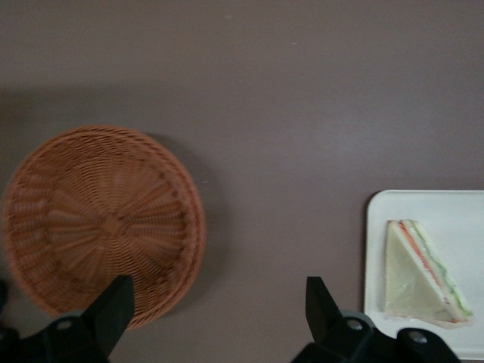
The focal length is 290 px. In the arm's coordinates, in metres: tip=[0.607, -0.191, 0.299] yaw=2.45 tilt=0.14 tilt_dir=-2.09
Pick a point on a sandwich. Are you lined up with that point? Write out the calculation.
Sandwich: pixel (422, 291)
Going straight down, the gripper lands at: (240, 214)
Offset right in the image: about 0.260 m
Offset up in the image: about -0.108 m
Image right, in the arm's axes = (cos(yaw), sin(yaw)) = (cos(2.45), sin(2.45)) = (-0.770, 0.638)
Image up, in the arm's axes = (-sin(yaw), cos(yaw)) = (-0.638, -0.770)
Move = offset right * image right + offset up * image up = 0.260 * (-0.770, 0.638) + (-0.108) * (-0.638, -0.770) = (-0.131, 0.249) m
New position = tip + move = (0.607, -0.191) + (-0.131, 0.249) = (0.476, 0.058) m
Distance to move = sqrt((-0.131)^2 + 0.249^2) = 0.281 m
Lined up (within 0.02 m)? 0.281 >= 0.02, so no
